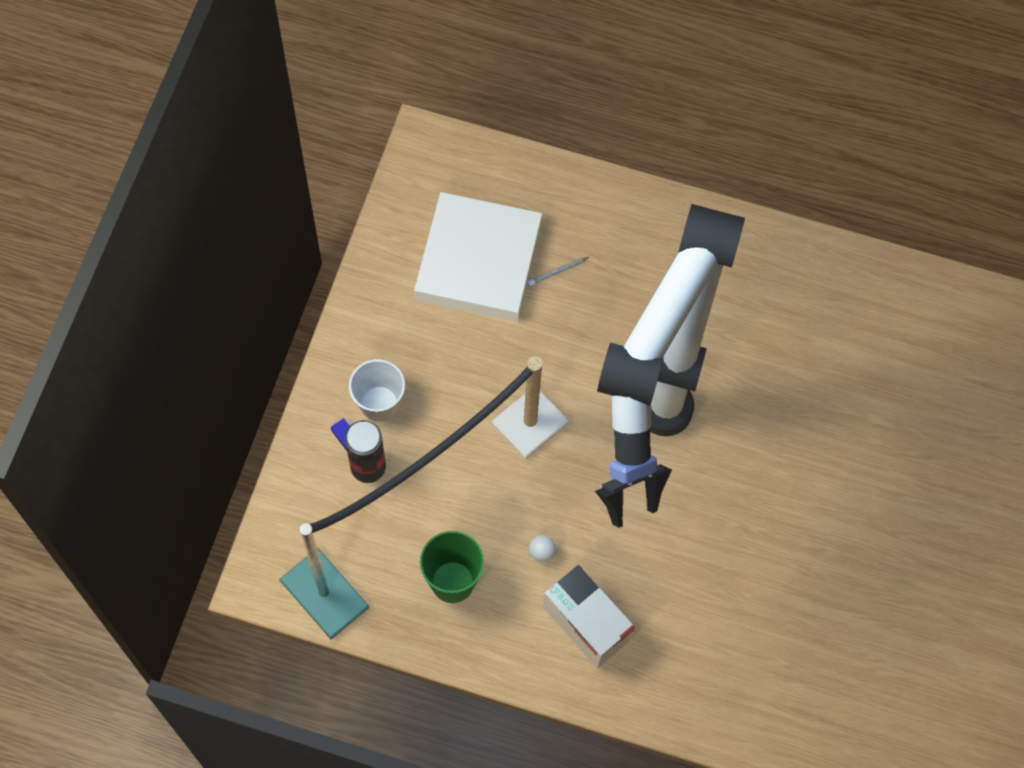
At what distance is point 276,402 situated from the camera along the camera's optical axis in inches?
142.31

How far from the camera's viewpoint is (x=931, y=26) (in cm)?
395.3

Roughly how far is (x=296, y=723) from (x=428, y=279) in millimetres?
985

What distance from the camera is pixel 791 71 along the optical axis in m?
3.91

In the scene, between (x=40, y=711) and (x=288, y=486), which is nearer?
(x=288, y=486)

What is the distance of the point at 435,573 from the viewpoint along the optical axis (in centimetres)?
270.7

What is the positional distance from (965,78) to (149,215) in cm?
202.4

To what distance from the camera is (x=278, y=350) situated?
3.57m

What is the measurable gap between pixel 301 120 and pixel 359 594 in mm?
1441

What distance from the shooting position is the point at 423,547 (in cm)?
261.3

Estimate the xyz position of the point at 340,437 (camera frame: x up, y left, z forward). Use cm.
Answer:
(-7.9, 25.5, 276.6)

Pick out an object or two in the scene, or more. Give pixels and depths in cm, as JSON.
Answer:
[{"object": "pencil", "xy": [556, 271], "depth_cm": 288.3}, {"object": "cup", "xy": [377, 389], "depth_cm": 281.0}]

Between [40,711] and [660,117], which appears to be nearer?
[40,711]

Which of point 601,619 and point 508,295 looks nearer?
point 601,619

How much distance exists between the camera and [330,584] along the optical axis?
268.7cm

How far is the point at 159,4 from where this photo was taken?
3939 mm

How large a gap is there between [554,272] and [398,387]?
0.31 metres

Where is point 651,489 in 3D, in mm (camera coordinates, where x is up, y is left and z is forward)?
(-136, -179, 2398)
